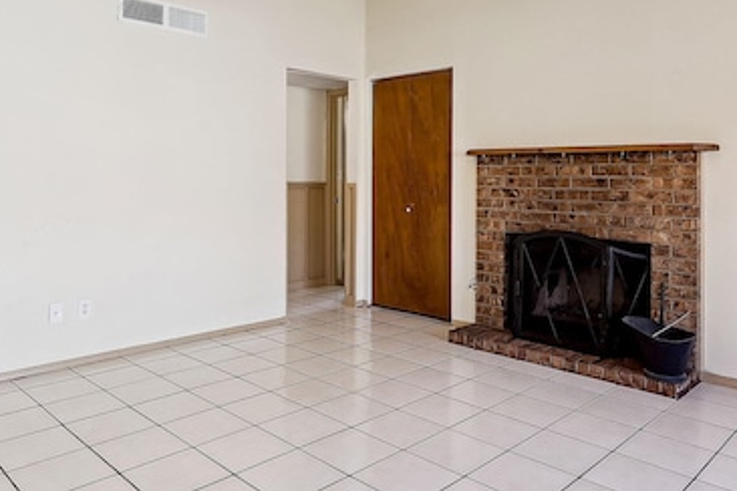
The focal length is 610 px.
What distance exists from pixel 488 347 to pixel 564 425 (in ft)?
4.00

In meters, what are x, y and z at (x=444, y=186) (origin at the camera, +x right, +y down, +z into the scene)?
(0.62, -0.50, 5.04)

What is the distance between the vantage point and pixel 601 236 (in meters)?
4.06

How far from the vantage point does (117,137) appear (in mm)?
3921

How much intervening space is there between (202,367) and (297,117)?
10.1 ft

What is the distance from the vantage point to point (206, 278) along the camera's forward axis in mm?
4551

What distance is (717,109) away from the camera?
3.55 m

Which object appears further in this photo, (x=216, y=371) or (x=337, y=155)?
(x=337, y=155)

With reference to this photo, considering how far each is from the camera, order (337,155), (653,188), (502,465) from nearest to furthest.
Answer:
(502,465), (653,188), (337,155)

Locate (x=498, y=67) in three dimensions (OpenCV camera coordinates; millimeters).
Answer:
(983, -1358, 4519)

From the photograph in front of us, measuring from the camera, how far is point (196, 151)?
4.36m

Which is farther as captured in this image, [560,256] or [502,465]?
[560,256]

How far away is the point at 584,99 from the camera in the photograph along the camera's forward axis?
4.09 m

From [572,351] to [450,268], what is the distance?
1.26 metres

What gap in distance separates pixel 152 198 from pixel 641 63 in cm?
335

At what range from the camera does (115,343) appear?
161 inches

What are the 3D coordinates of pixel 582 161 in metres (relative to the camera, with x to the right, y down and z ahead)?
(1.44, -0.57, 4.09)

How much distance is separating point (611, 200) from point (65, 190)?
347cm

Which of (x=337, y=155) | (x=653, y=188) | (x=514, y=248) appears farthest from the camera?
(x=337, y=155)

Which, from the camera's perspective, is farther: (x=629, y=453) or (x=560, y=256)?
(x=560, y=256)

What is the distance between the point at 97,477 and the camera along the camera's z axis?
8.32ft

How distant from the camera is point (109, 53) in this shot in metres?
3.82

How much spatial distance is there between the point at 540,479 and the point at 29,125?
3312 millimetres
